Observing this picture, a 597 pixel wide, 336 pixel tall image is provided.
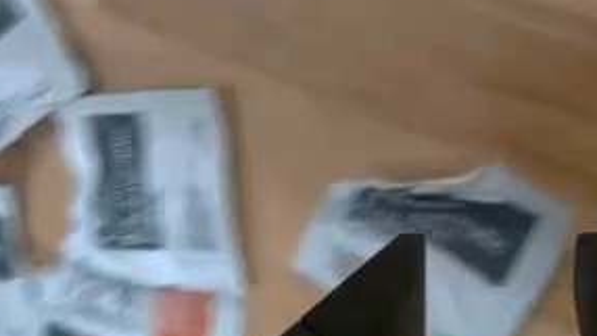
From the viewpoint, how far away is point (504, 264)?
5.14 inches

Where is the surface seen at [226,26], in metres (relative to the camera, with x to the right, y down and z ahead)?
(-0.015, -0.032, 0.158)

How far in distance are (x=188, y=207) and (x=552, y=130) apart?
0.092 meters

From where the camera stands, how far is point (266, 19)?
0.151 metres

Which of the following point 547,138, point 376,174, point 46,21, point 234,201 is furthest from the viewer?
point 46,21

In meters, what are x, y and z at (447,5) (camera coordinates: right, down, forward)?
(0.028, -0.031, 0.127)

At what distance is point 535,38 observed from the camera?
11.8cm

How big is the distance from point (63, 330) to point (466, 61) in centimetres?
14.5

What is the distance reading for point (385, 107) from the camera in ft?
0.457

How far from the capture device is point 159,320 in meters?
0.190

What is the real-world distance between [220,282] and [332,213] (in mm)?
38

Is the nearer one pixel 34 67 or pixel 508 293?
pixel 508 293

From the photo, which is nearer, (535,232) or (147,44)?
(535,232)

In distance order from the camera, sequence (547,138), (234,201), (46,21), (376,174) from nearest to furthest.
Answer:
(547,138), (376,174), (234,201), (46,21)

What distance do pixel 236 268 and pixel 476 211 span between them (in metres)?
0.064

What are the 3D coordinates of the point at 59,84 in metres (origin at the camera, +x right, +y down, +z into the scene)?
(-0.060, -0.022, 0.191)

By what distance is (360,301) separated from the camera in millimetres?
81

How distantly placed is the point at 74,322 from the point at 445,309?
115 millimetres

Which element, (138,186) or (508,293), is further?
(138,186)

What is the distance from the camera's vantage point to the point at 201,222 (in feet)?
0.568

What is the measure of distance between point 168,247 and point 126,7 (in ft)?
0.195

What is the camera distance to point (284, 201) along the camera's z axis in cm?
15.9

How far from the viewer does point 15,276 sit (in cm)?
22.1
